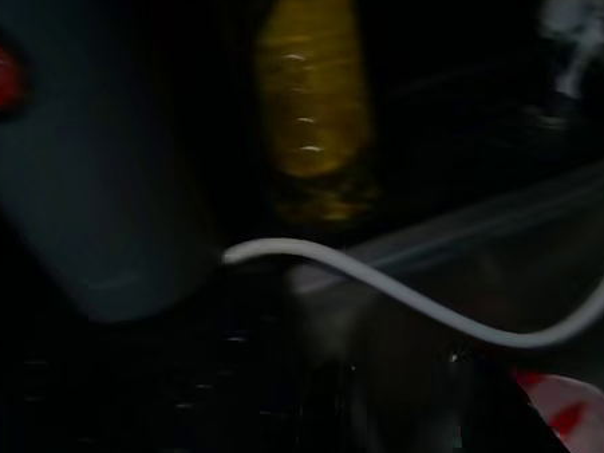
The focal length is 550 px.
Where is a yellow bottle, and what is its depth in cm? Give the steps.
Pixel: (311, 83)
Edges: (262, 107), (364, 92)
Size in the image = sqrt((364 - 262)^2 + (107 - 92)^2) = 103 px
Physical size: about 7.3 cm
Depth = focal length * physical size / size in the image = 550 * 7.3 / 103 = 39.0 cm
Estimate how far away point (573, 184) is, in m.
0.426
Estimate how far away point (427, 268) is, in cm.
40.9
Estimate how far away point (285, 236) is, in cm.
40.8
